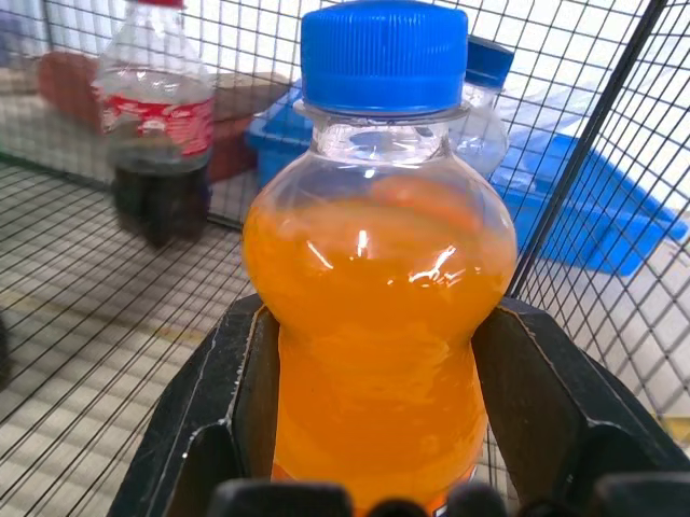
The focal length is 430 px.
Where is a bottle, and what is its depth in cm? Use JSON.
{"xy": [380, 252], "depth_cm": 7.3}
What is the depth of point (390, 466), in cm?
9.7
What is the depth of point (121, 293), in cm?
24.8
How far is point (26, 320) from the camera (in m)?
0.221
